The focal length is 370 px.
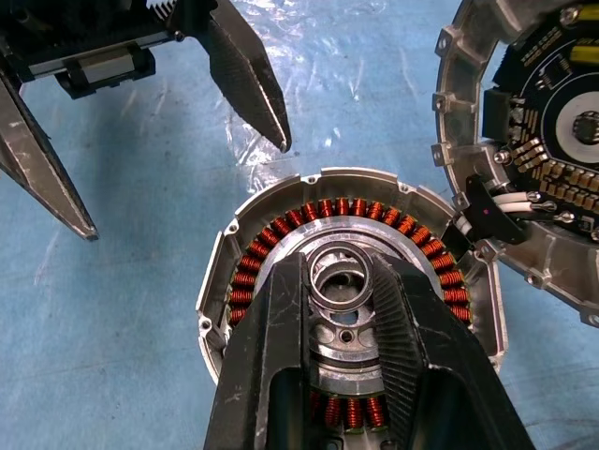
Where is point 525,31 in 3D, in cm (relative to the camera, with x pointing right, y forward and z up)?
(5.6, 8.8, 4.7)

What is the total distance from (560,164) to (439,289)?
45 millimetres

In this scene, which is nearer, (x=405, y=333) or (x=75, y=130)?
(x=405, y=333)

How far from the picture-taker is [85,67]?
0.12 meters

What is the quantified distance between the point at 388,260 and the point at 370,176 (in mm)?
46

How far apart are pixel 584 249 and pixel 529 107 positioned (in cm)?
3.8

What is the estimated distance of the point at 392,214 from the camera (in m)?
0.12

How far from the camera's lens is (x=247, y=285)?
11.6 cm

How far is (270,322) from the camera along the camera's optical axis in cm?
6.9

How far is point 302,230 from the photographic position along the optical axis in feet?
0.40

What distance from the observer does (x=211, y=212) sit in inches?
6.79

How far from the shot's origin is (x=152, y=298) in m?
0.15

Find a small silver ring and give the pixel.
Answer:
(314, 291)

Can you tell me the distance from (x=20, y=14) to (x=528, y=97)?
0.480 feet

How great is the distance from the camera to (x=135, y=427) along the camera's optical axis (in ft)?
0.41

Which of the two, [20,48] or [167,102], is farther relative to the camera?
[167,102]

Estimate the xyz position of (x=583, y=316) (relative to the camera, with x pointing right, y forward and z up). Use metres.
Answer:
(0.071, 0.090, -0.022)

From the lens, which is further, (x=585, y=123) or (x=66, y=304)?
(x=66, y=304)
